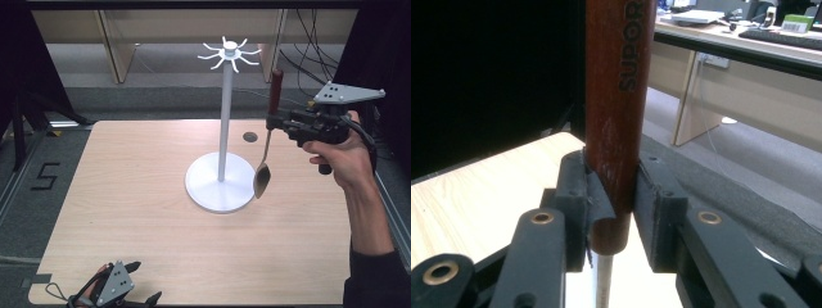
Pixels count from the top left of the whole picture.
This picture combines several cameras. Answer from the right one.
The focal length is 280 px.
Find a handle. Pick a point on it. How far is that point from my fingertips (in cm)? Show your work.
Where the fingertips would meet: at (604, 170), depth: about 11.2 cm
Handle: at (617, 97), depth: about 7.9 cm
Forward = object depth - fingertip depth = 7.9 - 11.2 = -3.3 cm
Right of the fingertips: about 0.1 cm
Down from the fingertips: about -2.3 cm
Distance = sqrt(forward^2 + right^2 + down^2) = sqrt((-3.3)^2 + 0.1^2 + (-2.3)^2) = 4.0 cm
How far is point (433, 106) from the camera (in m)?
0.887
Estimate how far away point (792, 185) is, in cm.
157.1
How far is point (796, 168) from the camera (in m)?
1.698
